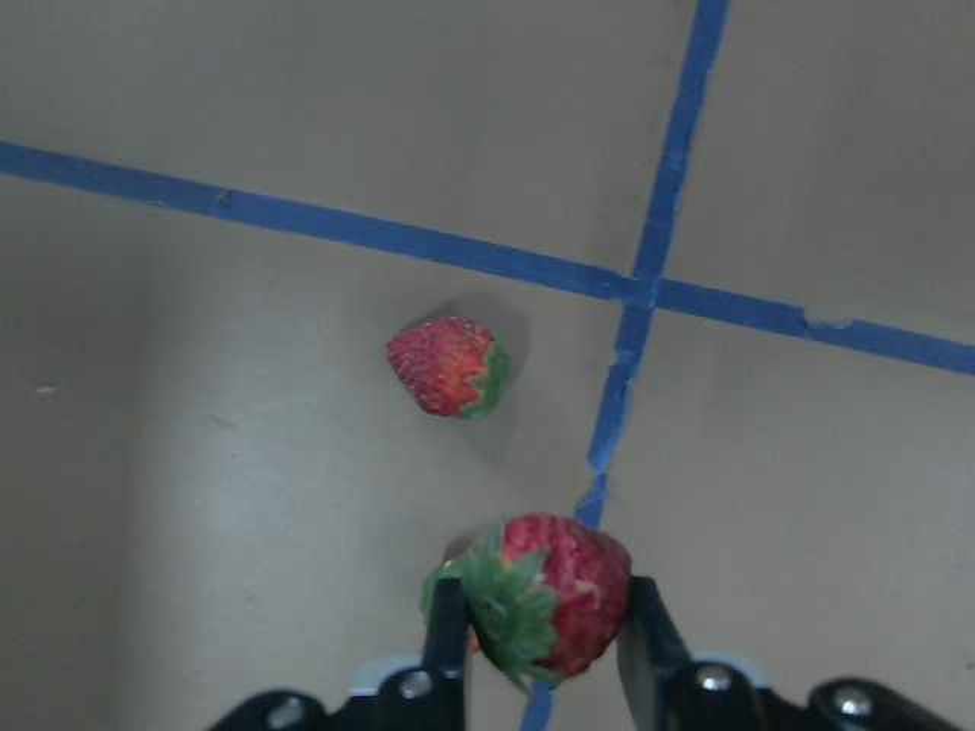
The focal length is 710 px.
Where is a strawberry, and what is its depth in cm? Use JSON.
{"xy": [537, 597], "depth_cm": 13.3}
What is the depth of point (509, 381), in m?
0.237
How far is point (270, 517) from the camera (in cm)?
24.4
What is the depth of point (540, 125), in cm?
22.3
